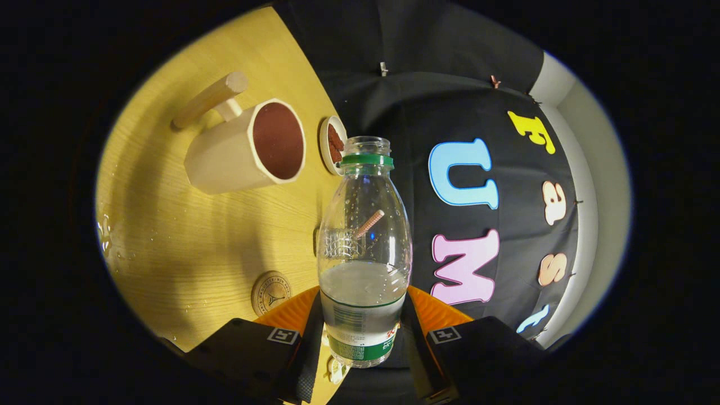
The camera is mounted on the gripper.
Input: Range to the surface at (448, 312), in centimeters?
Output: 8.7 centimeters.
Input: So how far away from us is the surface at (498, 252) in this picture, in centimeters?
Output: 60.3 centimeters.
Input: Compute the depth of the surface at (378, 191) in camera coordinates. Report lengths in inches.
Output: 3.9 inches.
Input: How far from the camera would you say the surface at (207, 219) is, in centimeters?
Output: 17.7 centimeters.
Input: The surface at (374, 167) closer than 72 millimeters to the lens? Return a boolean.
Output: False
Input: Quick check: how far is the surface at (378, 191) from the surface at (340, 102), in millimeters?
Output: 1015 millimeters.
